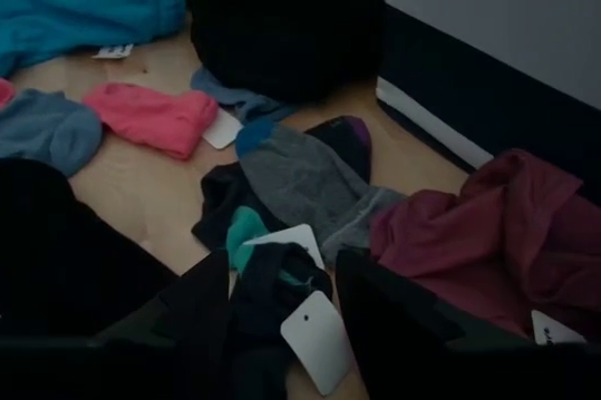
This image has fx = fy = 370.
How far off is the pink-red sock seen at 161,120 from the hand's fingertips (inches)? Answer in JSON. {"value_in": 9.5}
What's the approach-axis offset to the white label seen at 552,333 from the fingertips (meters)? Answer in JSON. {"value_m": 0.065}
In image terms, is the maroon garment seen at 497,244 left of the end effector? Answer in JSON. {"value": false}
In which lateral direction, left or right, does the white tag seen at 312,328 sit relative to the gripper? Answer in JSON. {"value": "right"}
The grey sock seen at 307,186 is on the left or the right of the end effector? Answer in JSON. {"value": "right"}
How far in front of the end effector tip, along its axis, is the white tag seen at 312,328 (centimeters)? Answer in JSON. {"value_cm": 6.9}
